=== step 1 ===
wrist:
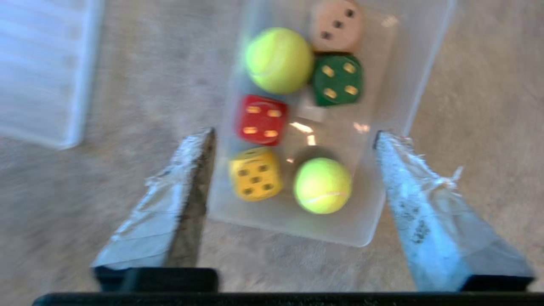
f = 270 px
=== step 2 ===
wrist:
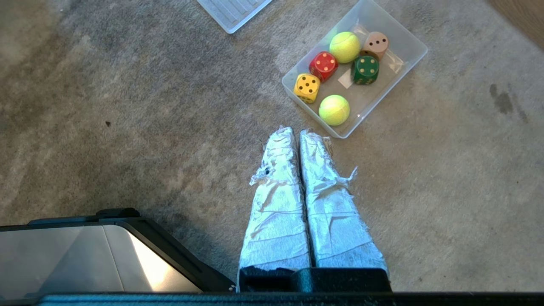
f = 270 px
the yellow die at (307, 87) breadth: 5.1 cm
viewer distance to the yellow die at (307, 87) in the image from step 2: 57.9 cm
